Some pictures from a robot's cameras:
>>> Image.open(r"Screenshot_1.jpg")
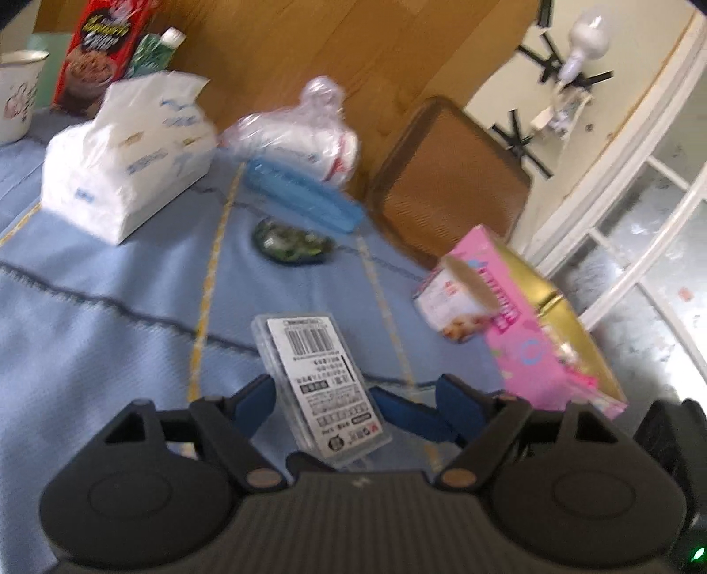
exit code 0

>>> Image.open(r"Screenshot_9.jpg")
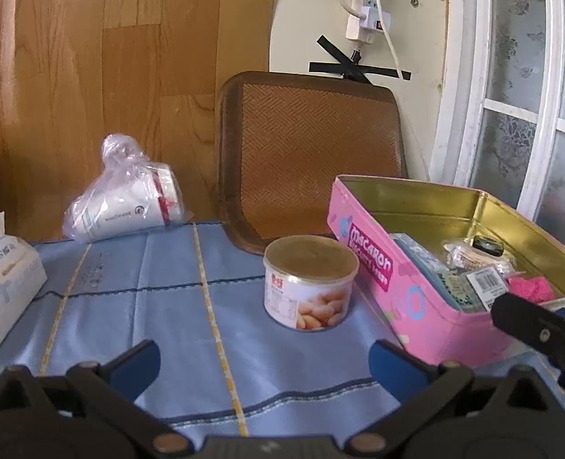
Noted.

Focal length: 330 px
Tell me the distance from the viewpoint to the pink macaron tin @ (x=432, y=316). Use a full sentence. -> The distance between the camera and the pink macaron tin @ (x=432, y=316) comes out to 9.4 inches.
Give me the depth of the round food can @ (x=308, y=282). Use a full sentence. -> The camera is separated from the round food can @ (x=308, y=282) by 10.6 inches.
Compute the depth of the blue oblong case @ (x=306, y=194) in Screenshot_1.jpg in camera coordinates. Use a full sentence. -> The blue oblong case @ (x=306, y=194) in Screenshot_1.jpg appears at a camera distance of 13.9 inches.
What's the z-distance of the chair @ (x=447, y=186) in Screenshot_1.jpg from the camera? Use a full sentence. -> The range from the camera to the chair @ (x=447, y=186) in Screenshot_1.jpg is 21.8 inches.
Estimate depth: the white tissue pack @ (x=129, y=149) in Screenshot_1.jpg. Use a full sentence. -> In camera coordinates, the white tissue pack @ (x=129, y=149) in Screenshot_1.jpg has a depth of 6.1 inches.
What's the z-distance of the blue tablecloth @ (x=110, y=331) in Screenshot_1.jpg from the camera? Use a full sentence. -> The estimated depth of the blue tablecloth @ (x=110, y=331) in Screenshot_1.jpg from the camera is 5.3 inches.
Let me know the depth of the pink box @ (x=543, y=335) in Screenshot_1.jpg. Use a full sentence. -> The pink box @ (x=543, y=335) in Screenshot_1.jpg lies at roughly 12.5 inches from the camera.
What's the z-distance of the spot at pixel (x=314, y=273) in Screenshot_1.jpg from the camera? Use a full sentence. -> The distance between the camera and the spot at pixel (x=314, y=273) in Screenshot_1.jpg comes out to 11.1 inches.
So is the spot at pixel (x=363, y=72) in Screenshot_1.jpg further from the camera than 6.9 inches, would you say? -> Yes.
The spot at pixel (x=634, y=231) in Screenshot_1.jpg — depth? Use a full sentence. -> From the look of it, the spot at pixel (x=634, y=231) in Screenshot_1.jpg is 23.0 inches from the camera.
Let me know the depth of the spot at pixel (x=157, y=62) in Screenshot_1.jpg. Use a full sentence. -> The range from the camera to the spot at pixel (x=157, y=62) in Screenshot_1.jpg is 9.6 inches.
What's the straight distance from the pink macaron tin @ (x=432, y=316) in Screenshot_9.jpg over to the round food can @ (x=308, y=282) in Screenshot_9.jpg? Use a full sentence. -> As the crow flies, the pink macaron tin @ (x=432, y=316) in Screenshot_9.jpg to the round food can @ (x=308, y=282) in Screenshot_9.jpg is 4.1 inches.
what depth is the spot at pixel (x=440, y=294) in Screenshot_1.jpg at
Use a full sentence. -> From the lens, the spot at pixel (x=440, y=294) in Screenshot_1.jpg is about 12.9 inches away.
